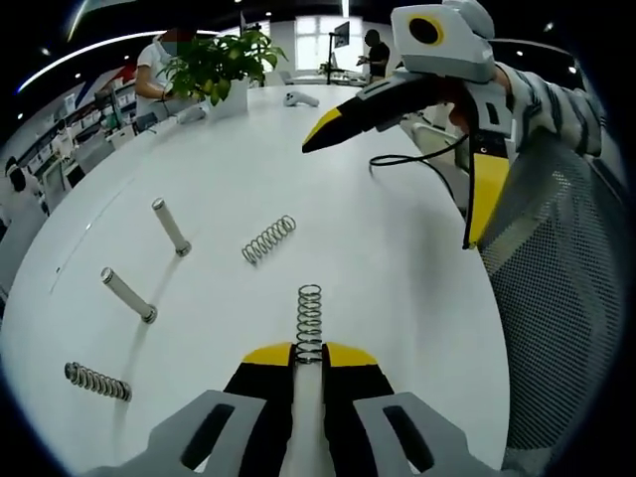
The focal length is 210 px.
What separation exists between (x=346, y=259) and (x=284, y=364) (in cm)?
10.4

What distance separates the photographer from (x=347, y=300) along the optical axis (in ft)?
0.47

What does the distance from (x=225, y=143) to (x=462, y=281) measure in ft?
1.47

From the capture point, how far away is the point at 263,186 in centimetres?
24.3

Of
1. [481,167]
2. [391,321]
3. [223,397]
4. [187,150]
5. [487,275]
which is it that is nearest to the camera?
[223,397]

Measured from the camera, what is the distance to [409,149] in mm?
343

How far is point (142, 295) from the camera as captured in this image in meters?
0.14

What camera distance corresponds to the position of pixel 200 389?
9.8 centimetres

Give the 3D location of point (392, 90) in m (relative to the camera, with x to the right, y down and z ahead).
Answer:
(0.066, -0.131, 0.130)

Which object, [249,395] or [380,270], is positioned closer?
[249,395]

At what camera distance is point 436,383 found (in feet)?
0.33

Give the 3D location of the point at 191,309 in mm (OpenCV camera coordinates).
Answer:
(-93, 47, 136)

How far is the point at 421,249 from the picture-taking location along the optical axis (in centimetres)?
17.5

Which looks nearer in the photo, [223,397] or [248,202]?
[223,397]

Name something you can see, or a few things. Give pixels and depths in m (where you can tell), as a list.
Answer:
- spring (308, 317): 0.136 m
- potted plant (214, 65)

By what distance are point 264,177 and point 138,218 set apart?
0.19 meters

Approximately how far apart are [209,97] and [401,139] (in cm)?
55.5

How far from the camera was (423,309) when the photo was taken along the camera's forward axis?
0.14 m
